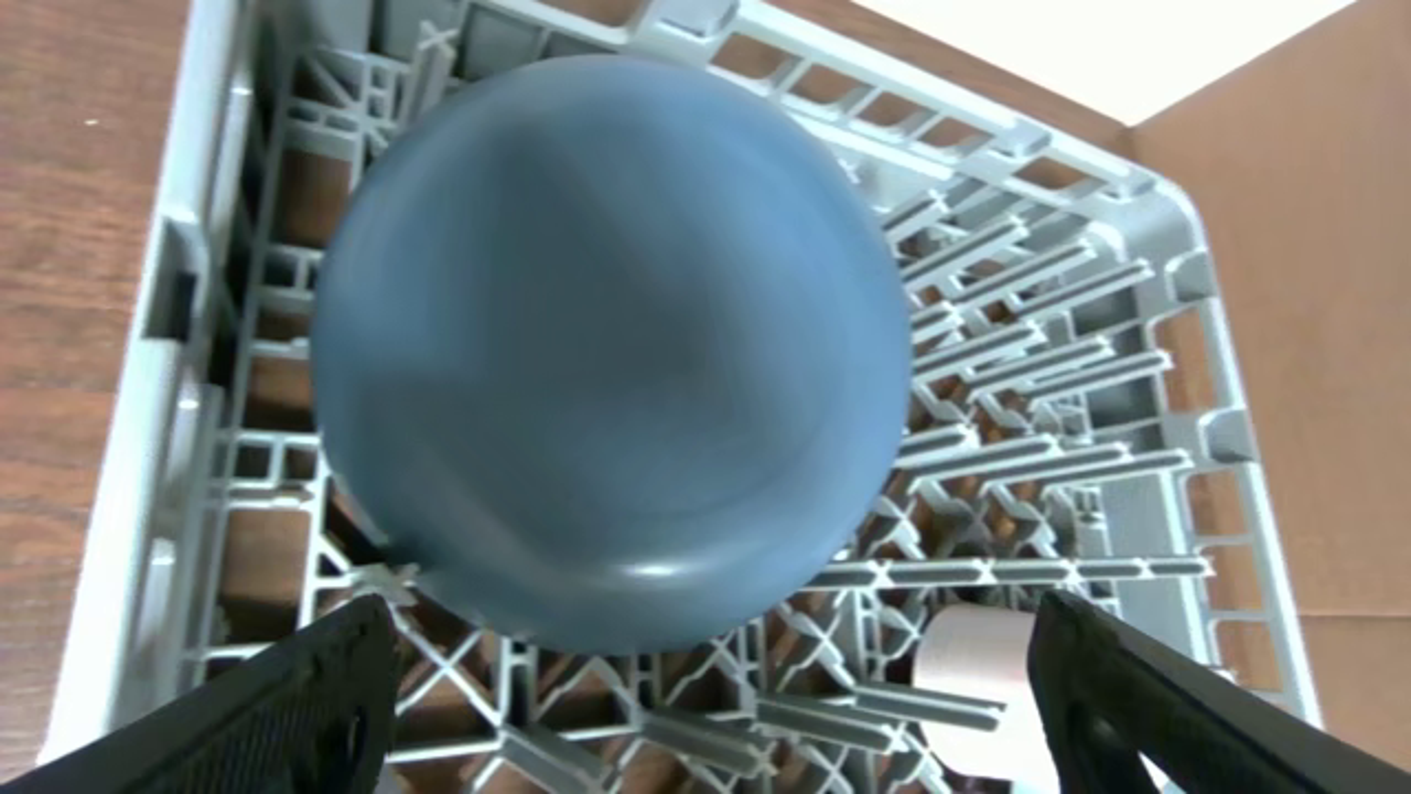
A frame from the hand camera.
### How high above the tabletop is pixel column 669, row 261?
4.0 in

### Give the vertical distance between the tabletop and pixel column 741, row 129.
4.1 in

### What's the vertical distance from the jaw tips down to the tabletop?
7.4 in

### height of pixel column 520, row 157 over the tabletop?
3.7 in

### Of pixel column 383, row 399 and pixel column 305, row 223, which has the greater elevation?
pixel column 383, row 399

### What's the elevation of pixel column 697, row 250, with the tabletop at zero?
4.0 in

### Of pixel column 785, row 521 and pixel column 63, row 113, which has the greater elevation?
pixel column 785, row 521

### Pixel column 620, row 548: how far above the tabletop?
3.6 in

